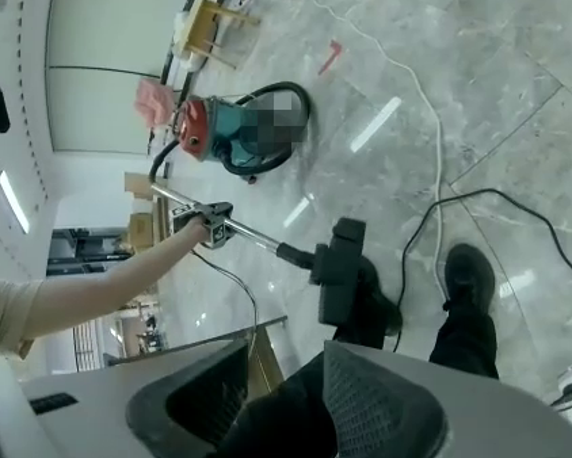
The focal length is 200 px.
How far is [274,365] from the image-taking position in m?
0.732

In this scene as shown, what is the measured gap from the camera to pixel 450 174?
1.401ft

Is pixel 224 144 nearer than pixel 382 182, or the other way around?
pixel 382 182

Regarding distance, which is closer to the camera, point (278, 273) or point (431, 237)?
point (431, 237)

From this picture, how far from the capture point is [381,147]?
57.4cm

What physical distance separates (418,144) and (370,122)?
17.8 centimetres

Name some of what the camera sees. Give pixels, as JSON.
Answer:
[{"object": "vacuum", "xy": [339, 274]}]

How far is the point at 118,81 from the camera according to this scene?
243.8cm

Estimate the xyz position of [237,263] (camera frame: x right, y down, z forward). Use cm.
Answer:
(-32.0, 22.8, 133.3)

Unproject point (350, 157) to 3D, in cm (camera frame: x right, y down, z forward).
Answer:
(21.5, -24.1, 66.5)

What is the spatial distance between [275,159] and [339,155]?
10.01 inches

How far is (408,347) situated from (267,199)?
2.851 feet

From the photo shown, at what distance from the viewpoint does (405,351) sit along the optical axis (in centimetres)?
48.2

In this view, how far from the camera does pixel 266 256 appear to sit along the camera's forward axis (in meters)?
1.059

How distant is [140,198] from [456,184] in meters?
5.626

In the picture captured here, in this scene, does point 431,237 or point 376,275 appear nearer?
point 431,237

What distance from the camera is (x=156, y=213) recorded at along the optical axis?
4.250 m

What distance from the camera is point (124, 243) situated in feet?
15.951
